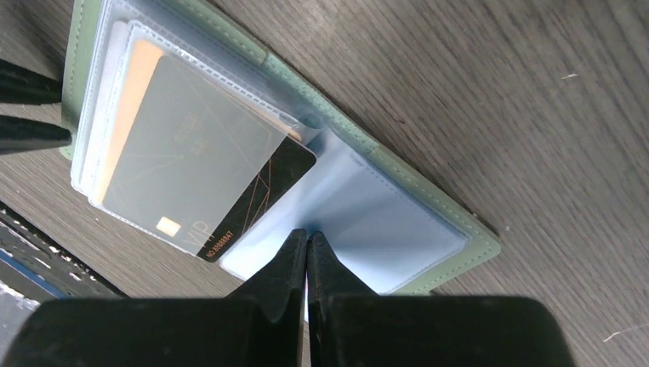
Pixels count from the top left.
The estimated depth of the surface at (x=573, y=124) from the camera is 4.0 inches.
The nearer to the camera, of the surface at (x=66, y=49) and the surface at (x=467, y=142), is the surface at (x=467, y=142).
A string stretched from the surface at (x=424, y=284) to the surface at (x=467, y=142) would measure 2.6 inches.
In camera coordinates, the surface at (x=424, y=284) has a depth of 5.9 inches.
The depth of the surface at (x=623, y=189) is 4.2 inches.
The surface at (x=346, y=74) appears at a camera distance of 4.3 inches.
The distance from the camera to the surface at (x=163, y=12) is 4.2 inches.
